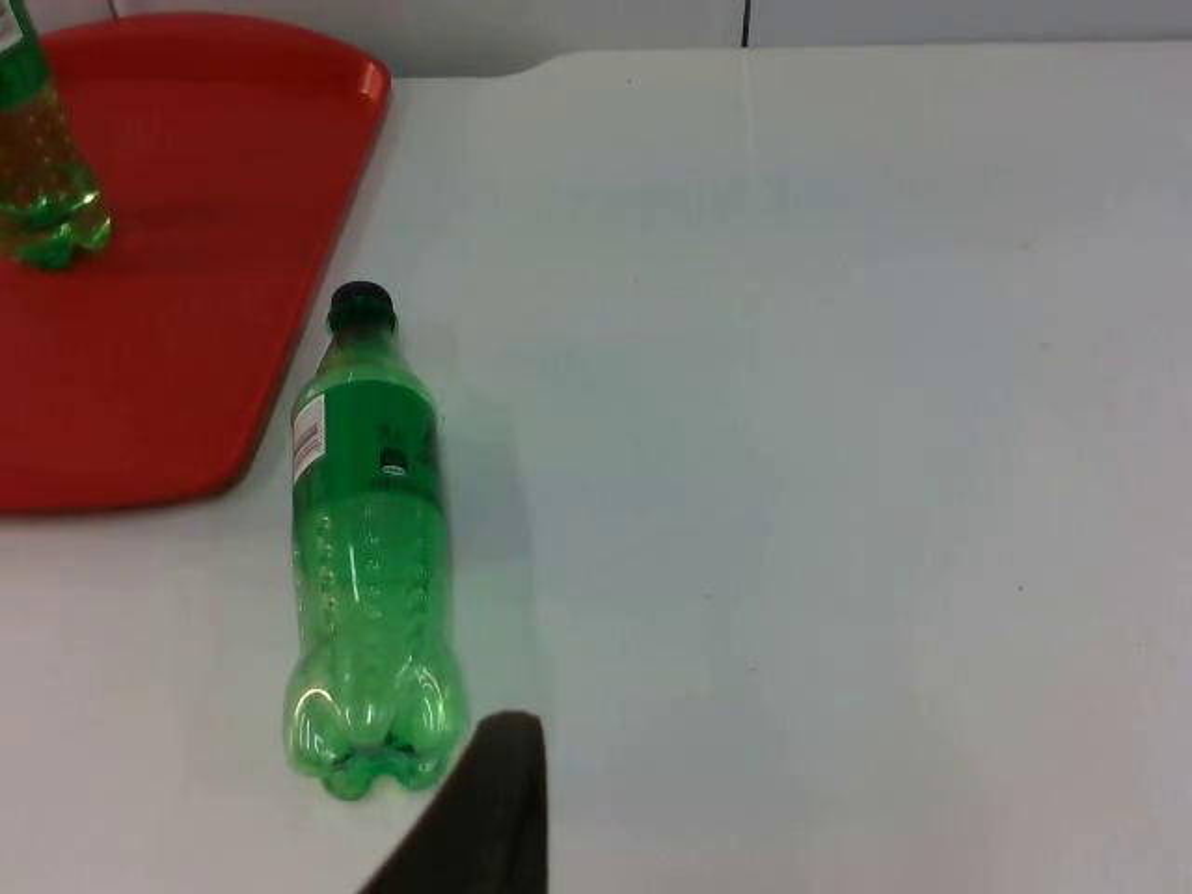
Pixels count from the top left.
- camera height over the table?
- The camera is at 0.381 metres.
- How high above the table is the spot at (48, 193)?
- It's 0.043 metres up.
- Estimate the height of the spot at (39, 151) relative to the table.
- It's 0.066 metres up.
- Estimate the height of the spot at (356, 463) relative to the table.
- It's 0.059 metres up.
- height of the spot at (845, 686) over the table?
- It's 0.000 metres up.
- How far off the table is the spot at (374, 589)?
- Its height is 0.051 metres.
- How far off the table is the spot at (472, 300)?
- It's 0.000 metres up.
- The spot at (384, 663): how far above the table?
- Its height is 0.044 metres.
